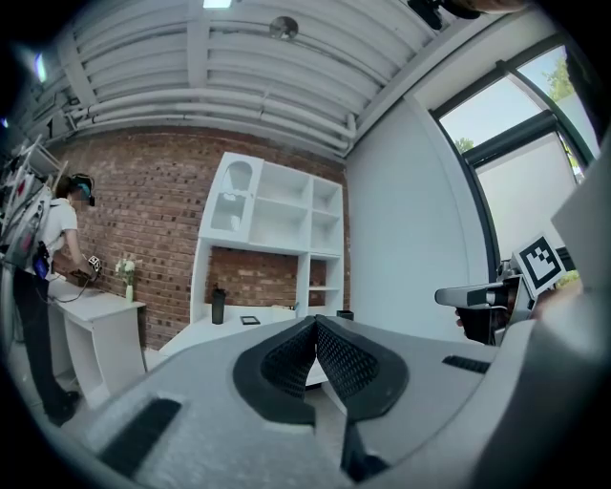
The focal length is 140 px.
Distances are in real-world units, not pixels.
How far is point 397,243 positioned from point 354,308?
0.755 m

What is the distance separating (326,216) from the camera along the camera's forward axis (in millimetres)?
1152

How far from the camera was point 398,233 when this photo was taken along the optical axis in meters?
1.029

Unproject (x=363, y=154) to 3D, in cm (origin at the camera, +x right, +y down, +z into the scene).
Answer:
(62.9, -105.8, 147.4)

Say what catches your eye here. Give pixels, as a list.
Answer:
- brick wall [144,221]

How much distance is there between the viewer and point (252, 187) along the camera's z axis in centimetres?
89.0

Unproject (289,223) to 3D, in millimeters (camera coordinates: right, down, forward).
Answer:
(-169, -184, 1219)

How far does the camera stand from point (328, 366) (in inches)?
3.20

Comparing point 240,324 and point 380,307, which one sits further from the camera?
point 380,307

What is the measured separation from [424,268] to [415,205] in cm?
46.0

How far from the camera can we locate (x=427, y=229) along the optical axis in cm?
81.7

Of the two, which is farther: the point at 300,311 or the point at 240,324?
the point at 300,311

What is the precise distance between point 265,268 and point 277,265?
0.098m

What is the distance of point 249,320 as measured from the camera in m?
0.845

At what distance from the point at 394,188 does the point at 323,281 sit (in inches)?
41.03

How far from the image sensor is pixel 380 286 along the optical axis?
3.658 feet

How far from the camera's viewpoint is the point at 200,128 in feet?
3.577

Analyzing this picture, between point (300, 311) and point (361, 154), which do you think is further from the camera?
point (361, 154)
